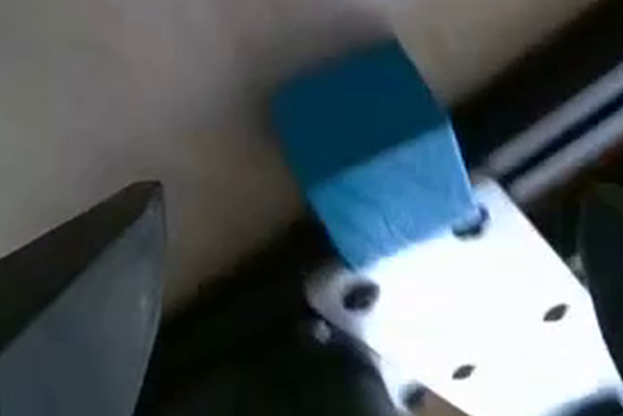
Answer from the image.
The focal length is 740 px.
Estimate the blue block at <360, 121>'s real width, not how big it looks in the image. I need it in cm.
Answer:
around 2.8 centimetres
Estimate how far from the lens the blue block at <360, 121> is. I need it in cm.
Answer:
around 13.6 centimetres
